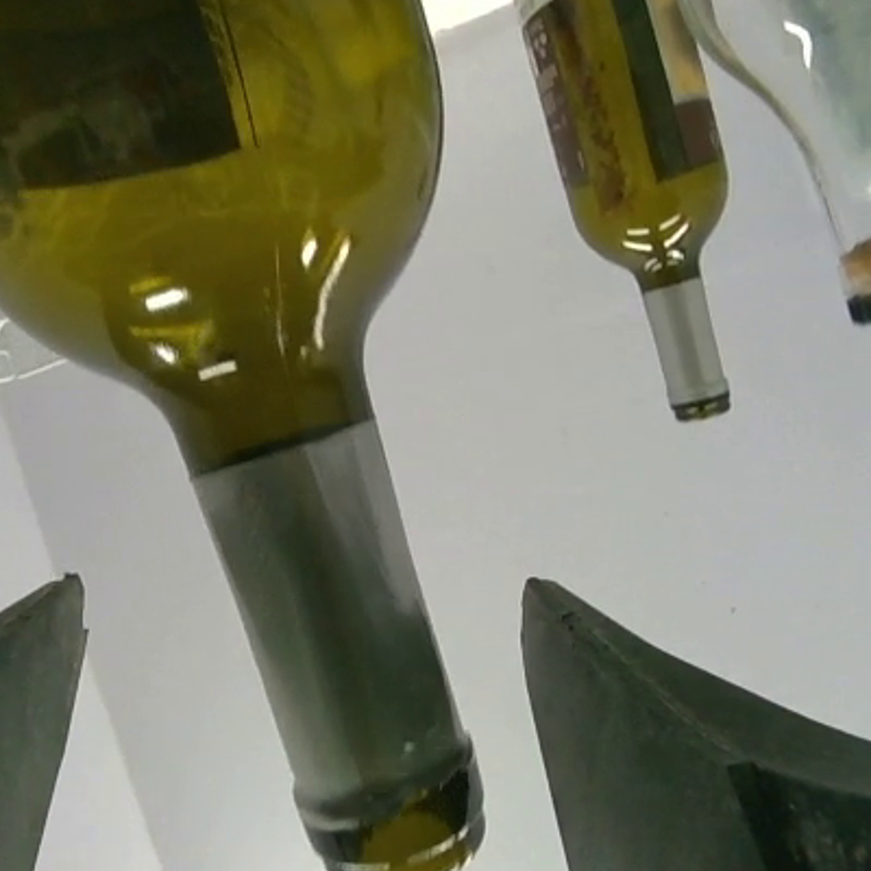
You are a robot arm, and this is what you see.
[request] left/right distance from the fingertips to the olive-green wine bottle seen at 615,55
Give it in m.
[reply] 0.134 m to the right
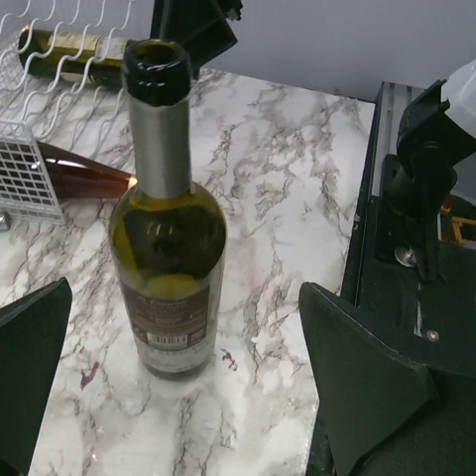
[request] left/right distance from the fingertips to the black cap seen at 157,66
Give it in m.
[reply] 0.010 m to the left
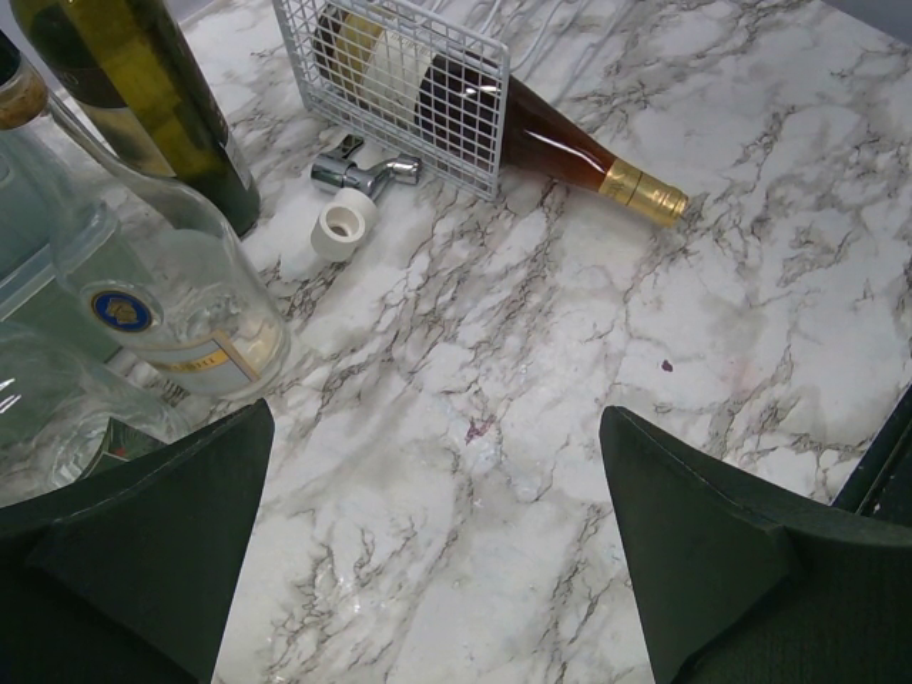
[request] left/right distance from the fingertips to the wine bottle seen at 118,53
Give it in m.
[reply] 0.179 m to the left
